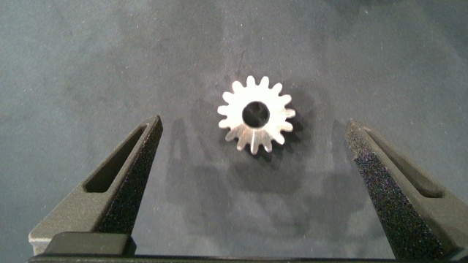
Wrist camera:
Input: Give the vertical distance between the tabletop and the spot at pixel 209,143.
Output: Around 0.0 centimetres.
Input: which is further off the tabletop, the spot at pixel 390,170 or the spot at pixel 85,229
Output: The spot at pixel 85,229.
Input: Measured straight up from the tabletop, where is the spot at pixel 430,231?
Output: Around 8.7 centimetres.
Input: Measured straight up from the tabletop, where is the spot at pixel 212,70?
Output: Around 0.0 centimetres.
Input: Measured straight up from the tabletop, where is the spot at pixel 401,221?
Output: Around 7.5 centimetres.
